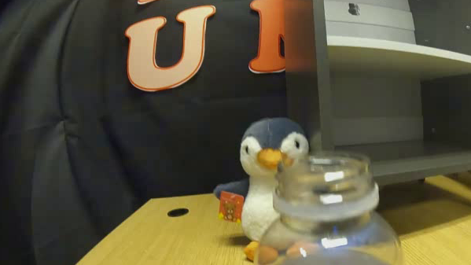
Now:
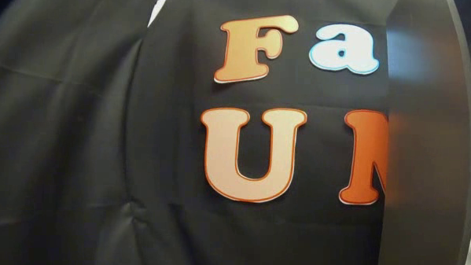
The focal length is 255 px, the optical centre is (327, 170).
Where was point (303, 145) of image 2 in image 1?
[213, 30]
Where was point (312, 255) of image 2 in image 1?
[228, 134]
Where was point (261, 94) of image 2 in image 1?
[177, 4]
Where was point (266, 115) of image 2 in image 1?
[180, 15]
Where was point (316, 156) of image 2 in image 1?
[225, 38]
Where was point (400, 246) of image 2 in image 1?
[294, 80]
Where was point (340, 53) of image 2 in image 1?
out of view
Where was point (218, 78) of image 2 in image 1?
[140, 1]
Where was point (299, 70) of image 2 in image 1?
out of view
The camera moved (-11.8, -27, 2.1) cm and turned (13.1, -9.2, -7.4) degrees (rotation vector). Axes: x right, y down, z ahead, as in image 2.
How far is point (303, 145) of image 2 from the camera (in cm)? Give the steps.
In image 1: (213, 30)
Lens distortion: too large to triangulate
Depth by eye ≈ 72.6 cm
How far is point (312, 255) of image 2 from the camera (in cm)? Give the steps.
In image 1: (228, 134)
Lens distortion: too large to triangulate
Depth by eye ≈ 72.5 cm
